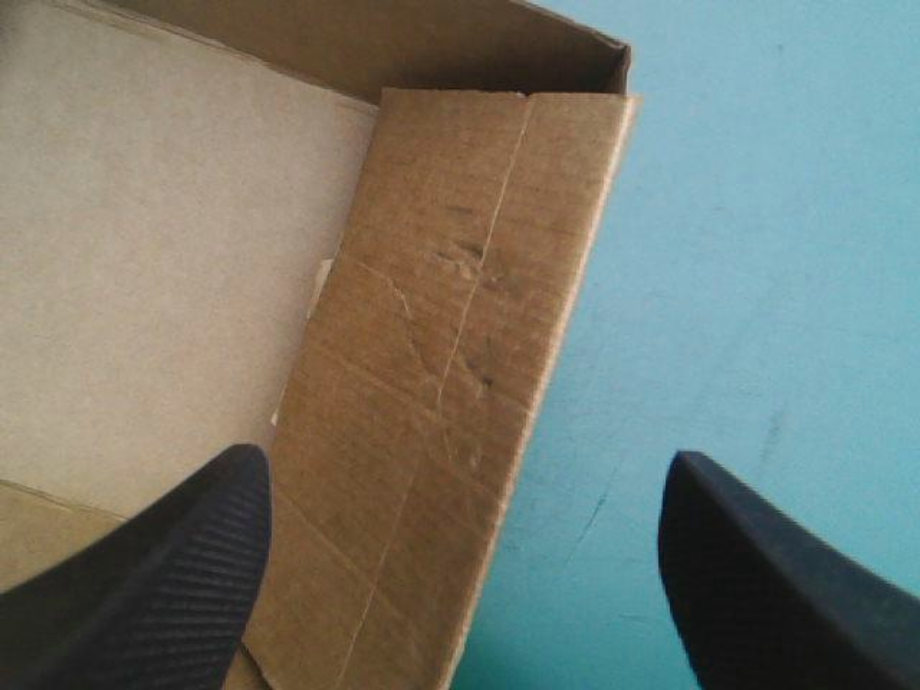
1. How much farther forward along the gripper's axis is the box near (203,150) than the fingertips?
0.166 m
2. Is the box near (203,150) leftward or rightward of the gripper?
left
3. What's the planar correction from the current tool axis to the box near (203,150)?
0.097 m to the left; 0.036 m up
